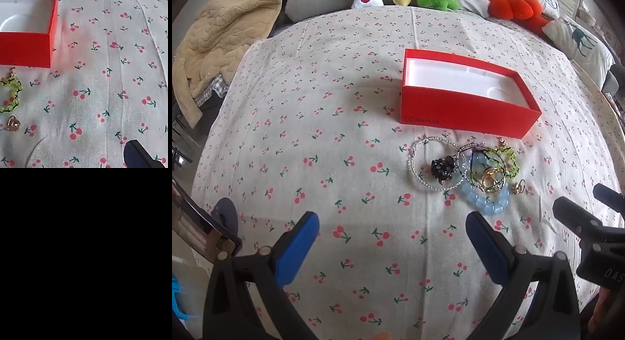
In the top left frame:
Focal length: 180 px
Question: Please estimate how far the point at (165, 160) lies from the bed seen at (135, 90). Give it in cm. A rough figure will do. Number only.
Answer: 9

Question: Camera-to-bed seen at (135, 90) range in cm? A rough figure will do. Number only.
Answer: 20

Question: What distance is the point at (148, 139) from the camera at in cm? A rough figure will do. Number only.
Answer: 17

